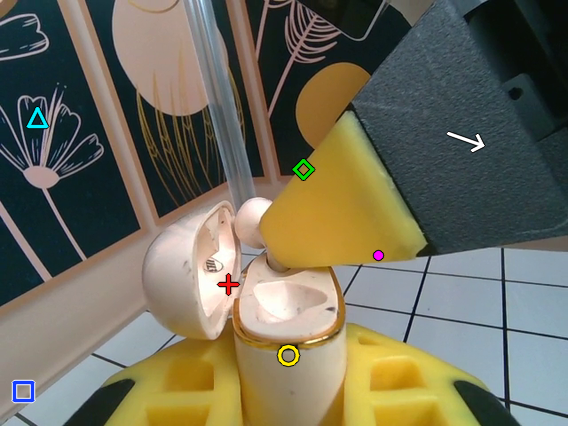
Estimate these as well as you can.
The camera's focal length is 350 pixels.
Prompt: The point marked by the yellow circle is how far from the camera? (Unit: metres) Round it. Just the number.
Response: 0.06

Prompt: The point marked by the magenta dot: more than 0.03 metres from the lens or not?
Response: Yes

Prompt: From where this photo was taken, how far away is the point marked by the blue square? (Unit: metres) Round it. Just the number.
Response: 0.46

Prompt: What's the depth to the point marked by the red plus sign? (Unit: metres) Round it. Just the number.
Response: 0.08

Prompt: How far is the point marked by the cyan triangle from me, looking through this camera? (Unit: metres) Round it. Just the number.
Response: 0.47

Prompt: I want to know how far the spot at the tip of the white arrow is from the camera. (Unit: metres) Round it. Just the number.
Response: 0.07

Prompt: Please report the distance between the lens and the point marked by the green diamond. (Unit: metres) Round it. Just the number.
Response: 0.08

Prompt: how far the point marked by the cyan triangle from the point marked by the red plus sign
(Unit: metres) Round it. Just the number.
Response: 0.52

